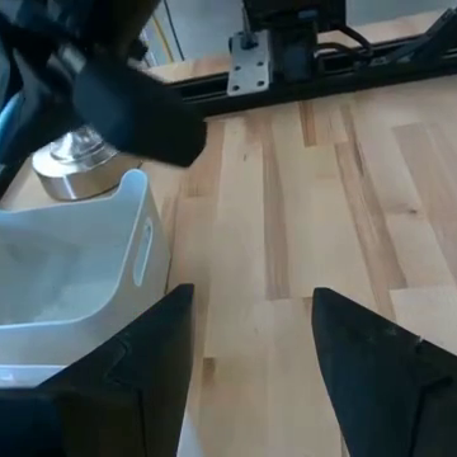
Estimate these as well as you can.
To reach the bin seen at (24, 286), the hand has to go left.
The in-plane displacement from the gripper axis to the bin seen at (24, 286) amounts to 0.186 m left and 0.118 m down.
